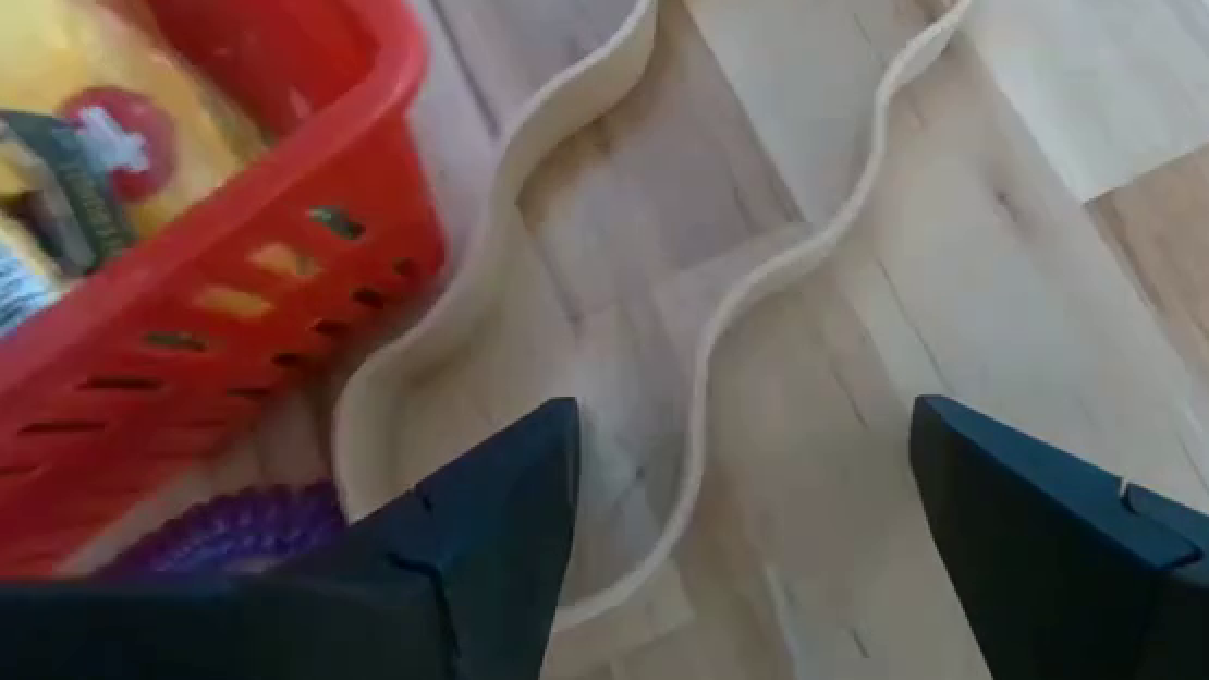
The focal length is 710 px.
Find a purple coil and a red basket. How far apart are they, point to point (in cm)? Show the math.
Purple coil: at (247, 530), depth ≈ 10.1 cm
Red basket: at (136, 375), depth ≈ 7.3 cm
Offset in the image plane ≈ 2.6 cm
Depth offset = 10.1 − 7.3 = 2.8 cm
Straight-line distance = √(offset in the image plane² + depth offset²) = √(2.6² + 2.8²) = 3.8 cm
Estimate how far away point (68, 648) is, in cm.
3.5
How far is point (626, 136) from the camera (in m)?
0.123
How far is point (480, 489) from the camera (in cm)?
7.3
